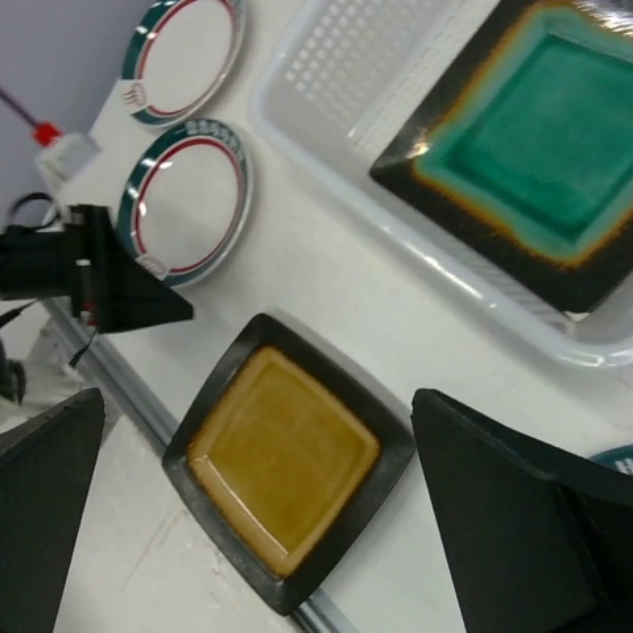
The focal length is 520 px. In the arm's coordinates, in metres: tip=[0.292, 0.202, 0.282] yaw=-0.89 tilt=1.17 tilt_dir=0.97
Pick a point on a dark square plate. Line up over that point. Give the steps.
Dark square plate: pixel (306, 520)
Going straight down, the gripper lands at: (469, 427)
Gap right in the image: about -0.141 m
Gap up in the image: about -0.074 m
Image right, in the arm's axes = (cos(yaw), sin(yaw)) = (cos(-0.89), sin(-0.89)) = (0.629, -0.777)
Image up, in the arm's axes = (-sin(yaw), cos(yaw)) = (0.777, 0.629)
Move = gap right * image right + gap up * image up = -0.141 * (0.629, -0.777) + (-0.074) * (0.777, 0.629) = (-0.146, 0.063) m
New position = tip + move = (0.292, 0.202) + (-0.146, 0.063) = (0.146, 0.265) m
Length of the move = sqrt((-0.146)^2 + 0.063^2) = 0.159 m
Lined up before the move (within 0.02 m)? 0.159 >= 0.02, so no
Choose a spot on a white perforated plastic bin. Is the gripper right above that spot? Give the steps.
White perforated plastic bin: pixel (354, 66)
Going straight down, the gripper lands at: (469, 427)
Gap right in the image: about -0.057 m
Gap up in the image: about 0.308 m
Image right, in the arm's axes = (cos(yaw), sin(yaw)) = (cos(-0.89), sin(-0.89)) = (0.629, -0.777)
Image up, in the arm's axes = (-sin(yaw), cos(yaw)) = (0.777, 0.629)
Move = gap right * image right + gap up * image up = -0.057 * (0.629, -0.777) + 0.308 * (0.777, 0.629) = (0.203, 0.238) m
New position = tip + move = (0.292, 0.202) + (0.203, 0.238) = (0.495, 0.440) m
Length of the move = sqrt(0.203^2 + 0.238^2) = 0.313 m
Lined up (within 0.02 m)? 0.313 >= 0.02, so no
